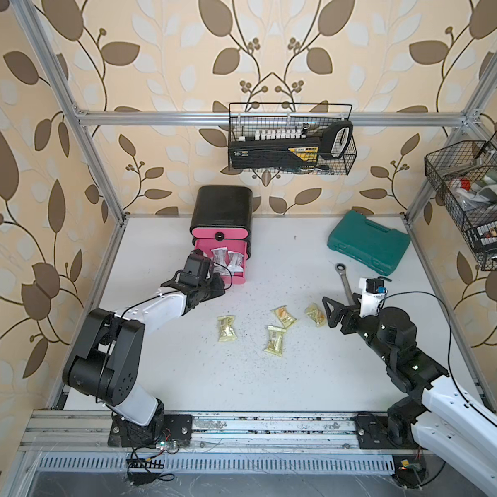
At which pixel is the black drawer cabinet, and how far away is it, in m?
(226, 212), 1.013 m
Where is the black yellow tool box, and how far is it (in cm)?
(289, 152), 84.2 cm
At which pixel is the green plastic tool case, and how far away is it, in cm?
(381, 247), 109.2 cm
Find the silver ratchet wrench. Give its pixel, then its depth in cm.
(340, 268), 106.6 cm
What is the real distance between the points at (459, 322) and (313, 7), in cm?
101.0
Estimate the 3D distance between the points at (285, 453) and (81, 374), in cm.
52.8
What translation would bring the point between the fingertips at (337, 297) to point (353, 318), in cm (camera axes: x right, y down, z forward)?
0.6, 3.2, -10.3
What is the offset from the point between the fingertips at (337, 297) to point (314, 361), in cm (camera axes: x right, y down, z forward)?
-4.9, 19.2, 5.7
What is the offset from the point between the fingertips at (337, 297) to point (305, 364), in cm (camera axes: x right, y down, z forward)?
-7.4, 19.8, 5.4
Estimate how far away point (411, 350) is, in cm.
61.8
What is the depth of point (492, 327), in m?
0.86
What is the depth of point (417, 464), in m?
0.72
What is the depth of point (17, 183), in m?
0.73
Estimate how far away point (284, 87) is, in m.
0.88
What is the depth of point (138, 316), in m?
0.52
